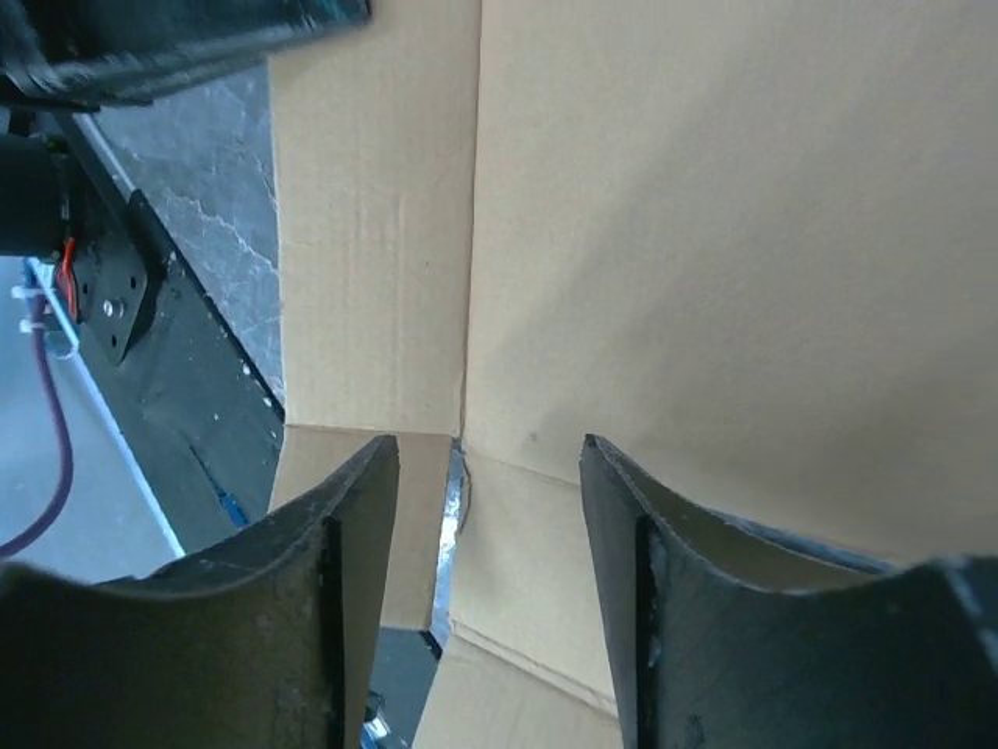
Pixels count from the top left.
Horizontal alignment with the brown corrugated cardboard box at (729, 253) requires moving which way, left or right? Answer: Right.
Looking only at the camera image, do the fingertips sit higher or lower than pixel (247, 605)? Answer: Higher.
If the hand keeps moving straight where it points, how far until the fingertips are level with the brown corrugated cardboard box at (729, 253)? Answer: About 1.2 in.
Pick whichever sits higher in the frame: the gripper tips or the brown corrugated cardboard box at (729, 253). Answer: The brown corrugated cardboard box at (729, 253).
